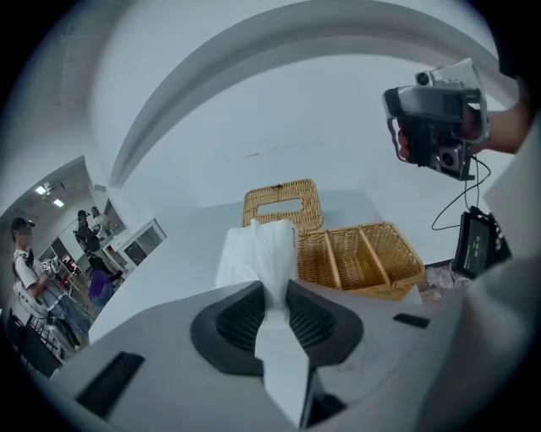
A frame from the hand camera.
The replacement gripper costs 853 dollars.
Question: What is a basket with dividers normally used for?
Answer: It is normally used for storing small items and keeping them sorted.

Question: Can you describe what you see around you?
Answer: My gripper is holding something white and soft-looking above a white surface, with wicker items just beyond it. On the right, a hand holds up another device with a cable nearby. Several people are in the background on the left.

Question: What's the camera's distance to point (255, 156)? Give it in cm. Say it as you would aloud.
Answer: fifty-eight centimetres

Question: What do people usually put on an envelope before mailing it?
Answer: An address and a stamp.

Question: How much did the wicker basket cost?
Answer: I can't tell from the photo.

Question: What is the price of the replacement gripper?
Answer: The replacement gripper costs 853 dollars.

